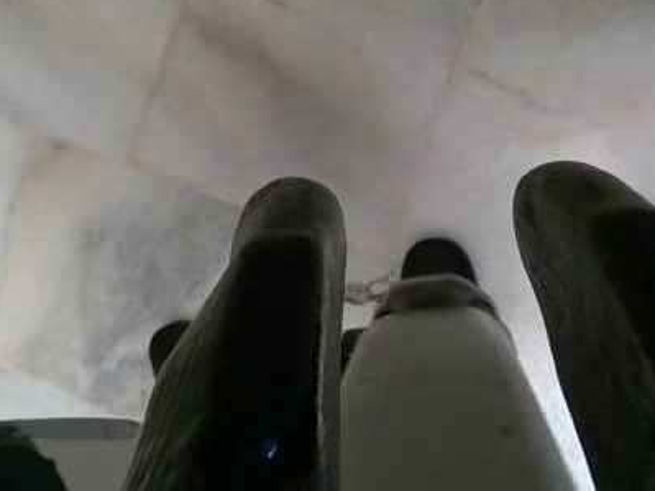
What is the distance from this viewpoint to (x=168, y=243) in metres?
0.674

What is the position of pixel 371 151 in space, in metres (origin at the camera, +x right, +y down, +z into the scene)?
(0.042, -0.088, 0.622)

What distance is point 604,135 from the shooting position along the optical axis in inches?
22.69

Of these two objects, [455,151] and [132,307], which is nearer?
[455,151]

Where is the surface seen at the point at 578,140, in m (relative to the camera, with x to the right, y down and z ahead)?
(0.227, -0.094, 0.581)

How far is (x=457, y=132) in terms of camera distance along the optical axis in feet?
1.976

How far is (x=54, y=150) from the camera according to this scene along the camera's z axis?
2.279 feet

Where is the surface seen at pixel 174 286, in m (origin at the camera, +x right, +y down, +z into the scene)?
(-0.152, 0.040, 0.676)

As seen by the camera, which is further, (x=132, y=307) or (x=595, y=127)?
(x=132, y=307)

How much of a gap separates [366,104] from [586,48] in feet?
0.675

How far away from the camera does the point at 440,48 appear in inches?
23.53

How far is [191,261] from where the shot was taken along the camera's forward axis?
670 mm

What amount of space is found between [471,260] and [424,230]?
0.169 feet

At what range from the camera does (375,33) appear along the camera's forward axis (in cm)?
61.0

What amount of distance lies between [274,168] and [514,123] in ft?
0.756

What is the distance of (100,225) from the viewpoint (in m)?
0.689

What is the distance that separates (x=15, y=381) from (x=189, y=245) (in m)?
0.243

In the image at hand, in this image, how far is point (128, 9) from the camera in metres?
0.665

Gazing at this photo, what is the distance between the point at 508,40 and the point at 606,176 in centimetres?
53.8

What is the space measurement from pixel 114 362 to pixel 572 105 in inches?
20.23
